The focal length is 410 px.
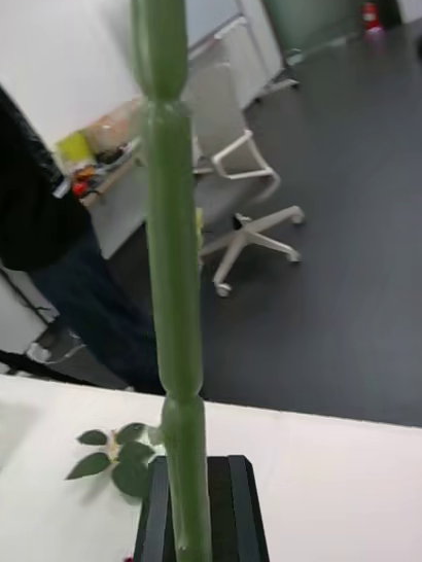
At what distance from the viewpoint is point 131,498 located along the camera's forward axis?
1.607ft

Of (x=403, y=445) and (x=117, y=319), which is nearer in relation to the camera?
(x=403, y=445)

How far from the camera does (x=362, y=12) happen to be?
4.19 metres

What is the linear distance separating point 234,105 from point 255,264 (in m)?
0.80

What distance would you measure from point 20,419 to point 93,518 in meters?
0.31

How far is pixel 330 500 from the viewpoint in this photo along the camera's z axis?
391 millimetres

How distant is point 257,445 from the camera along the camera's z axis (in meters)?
0.47

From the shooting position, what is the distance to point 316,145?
2970mm

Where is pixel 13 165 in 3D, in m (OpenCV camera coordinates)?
(-0.477, -0.281, 0.944)

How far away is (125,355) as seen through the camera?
1.30 meters

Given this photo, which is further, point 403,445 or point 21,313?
point 21,313

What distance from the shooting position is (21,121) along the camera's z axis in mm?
937

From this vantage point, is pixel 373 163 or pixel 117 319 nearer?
pixel 117 319

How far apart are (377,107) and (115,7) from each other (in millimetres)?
2173

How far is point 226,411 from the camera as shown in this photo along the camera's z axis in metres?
0.53

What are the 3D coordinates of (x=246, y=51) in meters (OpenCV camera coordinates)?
(0.393, -2.543, 4.393)

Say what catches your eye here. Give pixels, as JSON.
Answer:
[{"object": "green flower stem", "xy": [172, 245]}]

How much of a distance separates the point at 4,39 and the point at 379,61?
10.868 feet
